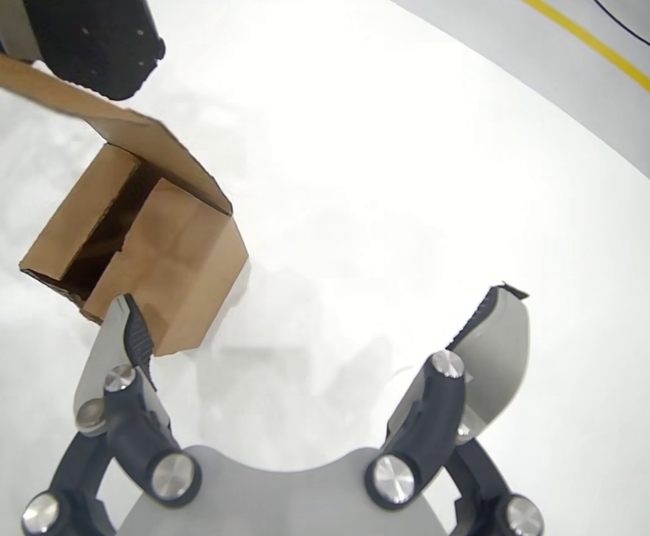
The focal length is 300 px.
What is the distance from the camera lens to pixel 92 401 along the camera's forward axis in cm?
7.0

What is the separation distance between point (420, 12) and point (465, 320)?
1517mm

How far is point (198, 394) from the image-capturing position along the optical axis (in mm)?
198

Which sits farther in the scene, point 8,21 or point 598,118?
point 598,118

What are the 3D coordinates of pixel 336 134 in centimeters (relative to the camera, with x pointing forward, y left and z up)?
(25.7, -0.7, 11.4)

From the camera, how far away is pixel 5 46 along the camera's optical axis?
8.0 cm

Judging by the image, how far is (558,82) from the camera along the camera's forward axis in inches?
48.95

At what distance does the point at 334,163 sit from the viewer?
0.251m

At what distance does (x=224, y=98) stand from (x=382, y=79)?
14.3 centimetres

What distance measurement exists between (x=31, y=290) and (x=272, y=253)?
0.605 feet

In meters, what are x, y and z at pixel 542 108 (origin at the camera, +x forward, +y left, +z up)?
(0.291, -0.205, 0.151)

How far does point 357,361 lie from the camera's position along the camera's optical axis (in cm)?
22.0

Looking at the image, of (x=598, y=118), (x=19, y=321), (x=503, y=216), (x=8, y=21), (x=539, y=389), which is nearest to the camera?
(x=8, y=21)

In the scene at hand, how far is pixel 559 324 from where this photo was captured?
0.817 feet

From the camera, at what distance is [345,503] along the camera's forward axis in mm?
56

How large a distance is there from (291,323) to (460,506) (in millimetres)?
155

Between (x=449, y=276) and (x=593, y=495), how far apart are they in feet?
0.680

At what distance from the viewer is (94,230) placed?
0.131 metres

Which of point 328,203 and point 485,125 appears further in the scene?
point 485,125

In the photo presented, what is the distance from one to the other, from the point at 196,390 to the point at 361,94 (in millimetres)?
280

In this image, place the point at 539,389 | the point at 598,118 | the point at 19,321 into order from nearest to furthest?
1. the point at 19,321
2. the point at 539,389
3. the point at 598,118

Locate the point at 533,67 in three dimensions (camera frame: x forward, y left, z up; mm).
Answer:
(1246, -853, 821)

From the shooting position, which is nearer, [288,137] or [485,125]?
[288,137]
